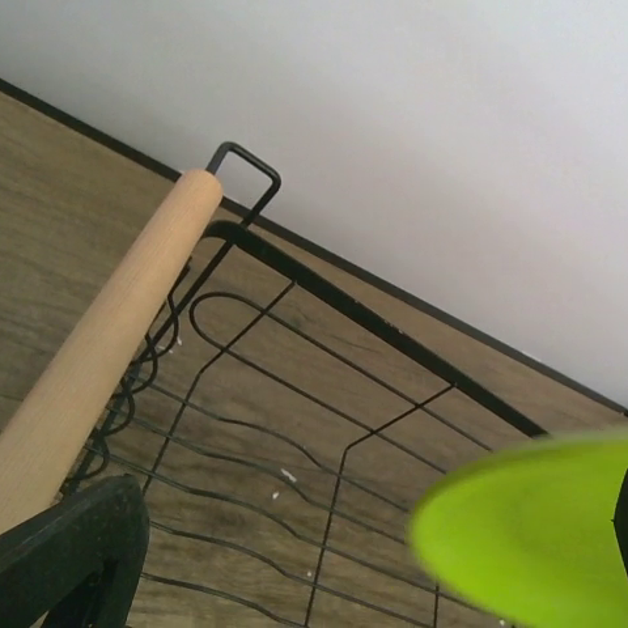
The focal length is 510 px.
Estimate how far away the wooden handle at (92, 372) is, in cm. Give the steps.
Actual size ≈ 2.0 cm
Opposite edges: (60, 349), (115, 388)
Apparent size = √((115 − 60)² + (388 − 349)²) = 67 px
Distance = focal length × actual size / apparent size = 510 × 2.0 / 67 = 15.2 cm
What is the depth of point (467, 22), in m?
0.390
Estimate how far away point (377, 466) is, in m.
0.469
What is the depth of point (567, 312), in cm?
70.4
